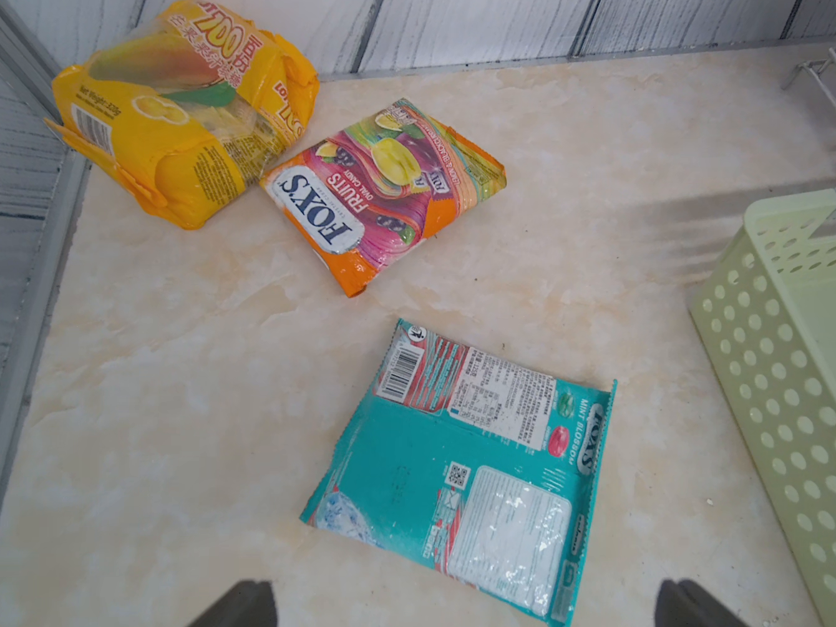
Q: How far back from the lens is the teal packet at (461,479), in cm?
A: 24.5cm.
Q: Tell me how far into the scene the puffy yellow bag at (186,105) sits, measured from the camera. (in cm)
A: 30.8cm.
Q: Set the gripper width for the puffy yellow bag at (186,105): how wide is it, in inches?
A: 6.0in.
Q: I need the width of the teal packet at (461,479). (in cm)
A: 15.0cm.
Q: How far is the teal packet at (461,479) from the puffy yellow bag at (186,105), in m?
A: 0.320m.
